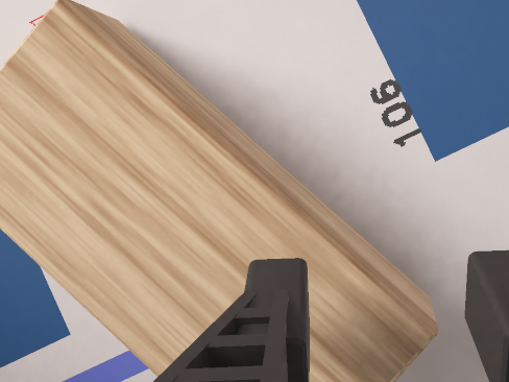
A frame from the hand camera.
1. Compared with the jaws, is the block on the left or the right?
Relative to the end effector, the block falls on the left.
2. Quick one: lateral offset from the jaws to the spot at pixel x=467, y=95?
The side offset from the fingertips to the spot at pixel x=467, y=95 works out to 20 mm to the right.
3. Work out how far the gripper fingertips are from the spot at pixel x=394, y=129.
Distance from the fingertips to the spot at pixel x=394, y=129: 39 mm.
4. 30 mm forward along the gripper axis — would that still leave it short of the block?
no
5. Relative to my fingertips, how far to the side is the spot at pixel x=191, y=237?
Lining my fingers up with the spot at pixel x=191, y=237 takes a sideways move of 32 mm to the left.
